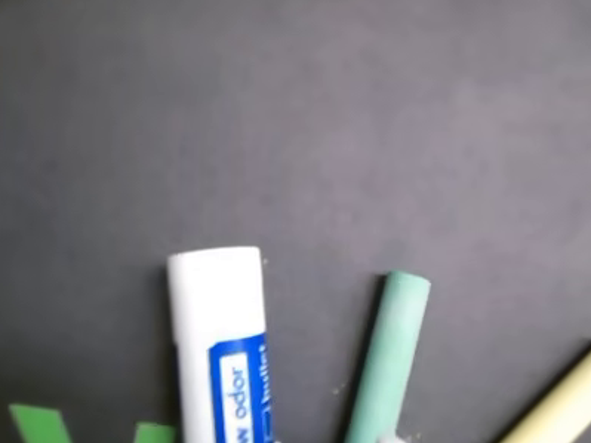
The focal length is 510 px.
closer to viewer the point at (x=474, y=105) vs the point at (x=237, y=334) = the point at (x=237, y=334)
the point at (x=514, y=74) distance from viewpoint = 12.8 centimetres
the point at (x=289, y=154) distance from the point at (x=514, y=74) = 6.2 centimetres
distance from the point at (x=368, y=48) to the point at (x=237, y=334) = 7.6 centimetres
the point at (x=30, y=168) camera distance = 12.0 centimetres
measured depth of the point at (x=368, y=48) = 12.7 centimetres
